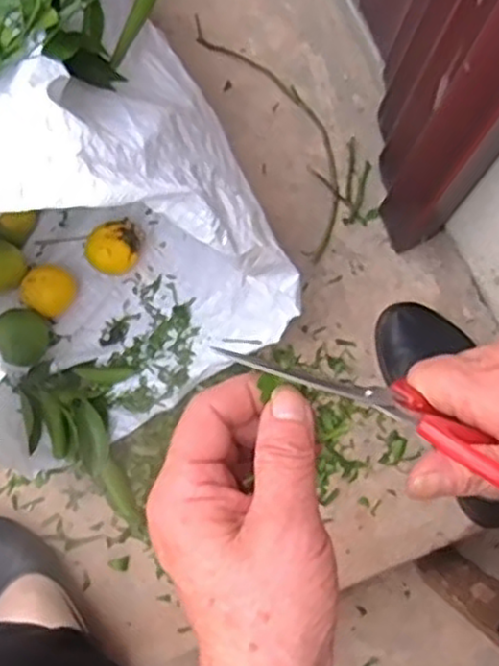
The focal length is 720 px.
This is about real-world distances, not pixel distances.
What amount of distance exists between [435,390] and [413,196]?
0.512 metres

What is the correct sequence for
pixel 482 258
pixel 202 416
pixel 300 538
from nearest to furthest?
pixel 300 538 < pixel 202 416 < pixel 482 258

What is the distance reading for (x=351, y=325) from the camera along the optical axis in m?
0.779

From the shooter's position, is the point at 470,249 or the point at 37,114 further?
the point at 470,249

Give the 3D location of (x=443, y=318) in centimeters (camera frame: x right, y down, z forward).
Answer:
(20.4, -1.3, 78.2)

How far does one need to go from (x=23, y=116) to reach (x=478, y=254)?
471 millimetres

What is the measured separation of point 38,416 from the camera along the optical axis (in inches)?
28.10

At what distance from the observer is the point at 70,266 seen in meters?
0.774

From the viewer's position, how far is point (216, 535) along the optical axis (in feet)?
0.799

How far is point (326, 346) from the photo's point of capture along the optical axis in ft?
2.525

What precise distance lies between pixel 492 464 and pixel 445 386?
0.132 feet

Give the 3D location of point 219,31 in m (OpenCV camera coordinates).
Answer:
(-0.037, -0.342, 0.859)

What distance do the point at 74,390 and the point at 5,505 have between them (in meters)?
0.137

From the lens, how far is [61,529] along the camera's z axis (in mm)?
698

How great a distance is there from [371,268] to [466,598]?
354 mm

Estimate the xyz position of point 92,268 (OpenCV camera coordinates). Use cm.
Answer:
(-16.9, -6.8, 76.9)

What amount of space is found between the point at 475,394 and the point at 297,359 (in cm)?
47.6

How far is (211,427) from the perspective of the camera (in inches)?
10.58

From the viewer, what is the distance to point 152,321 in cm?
75.9

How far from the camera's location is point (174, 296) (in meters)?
0.765

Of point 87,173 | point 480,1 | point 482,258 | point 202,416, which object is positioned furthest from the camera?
point 482,258

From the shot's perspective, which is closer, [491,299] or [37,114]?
[37,114]

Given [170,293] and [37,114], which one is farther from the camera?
[170,293]
